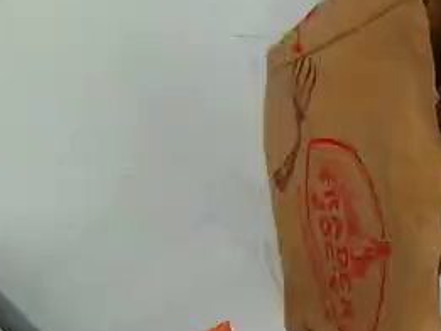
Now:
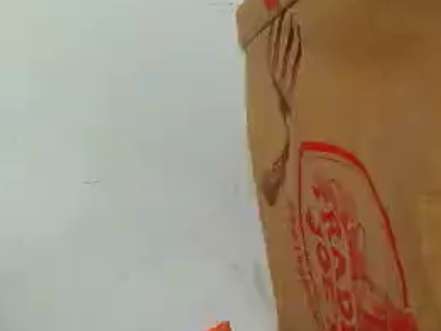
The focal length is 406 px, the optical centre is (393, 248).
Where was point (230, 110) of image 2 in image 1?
[245, 117]
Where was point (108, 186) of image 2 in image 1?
[144, 179]
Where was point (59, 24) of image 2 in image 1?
[108, 49]
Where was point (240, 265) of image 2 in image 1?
[251, 243]
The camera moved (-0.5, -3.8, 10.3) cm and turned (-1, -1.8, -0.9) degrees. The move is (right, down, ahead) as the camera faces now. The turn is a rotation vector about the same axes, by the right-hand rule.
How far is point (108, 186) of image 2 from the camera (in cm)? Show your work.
In image 1: (144, 179)
Lens distortion: small
Without the rotation = (144, 179) rotated by (1, 1.8, 0.9) degrees = (162, 169)
Parallax in x = 162 - 108 = 54 px
Pixels from centre = 162 - 393 = -231 px
Depth = (focal length · move right - pixels from centre · move ahead) / parallax = (406 · (-0.5) - (-231) · 10.3) / 54 = (-203 - (-2379.3)) / 54 = 2176.3 / 54 = 40.3 cm
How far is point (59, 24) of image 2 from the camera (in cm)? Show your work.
In image 1: (108, 49)
Lens distortion: too large to triangulate
Depth ≈ 36.2 cm
